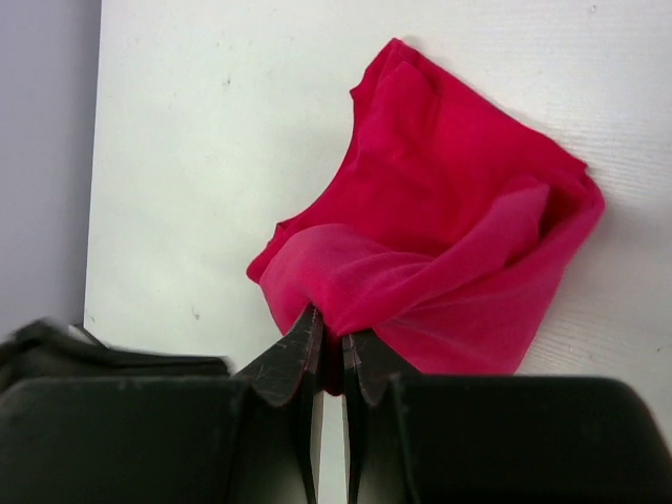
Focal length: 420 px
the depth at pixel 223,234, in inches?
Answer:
18.3 inches, roughly.
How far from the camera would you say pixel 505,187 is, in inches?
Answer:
I'd estimate 10.6 inches.
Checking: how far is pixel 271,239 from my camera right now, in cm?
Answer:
41.6 centimeters, roughly.
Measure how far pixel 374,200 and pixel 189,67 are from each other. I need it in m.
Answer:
About 0.304 meters apart.
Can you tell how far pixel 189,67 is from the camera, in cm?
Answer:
It's about 47.9 centimeters away.
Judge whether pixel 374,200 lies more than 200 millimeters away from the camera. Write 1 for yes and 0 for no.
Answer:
1
